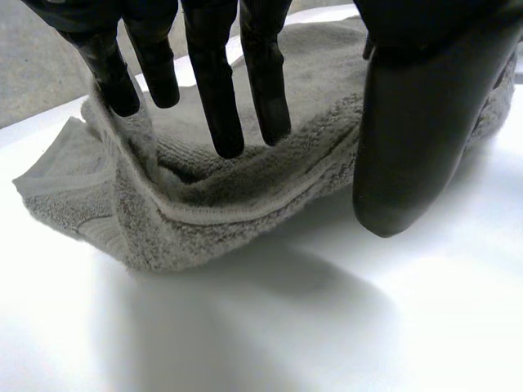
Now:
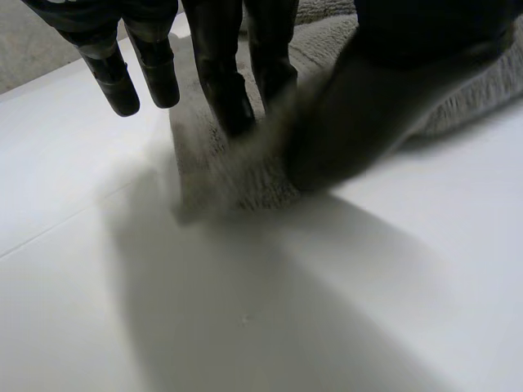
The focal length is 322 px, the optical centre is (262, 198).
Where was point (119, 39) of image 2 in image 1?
[28, 116]
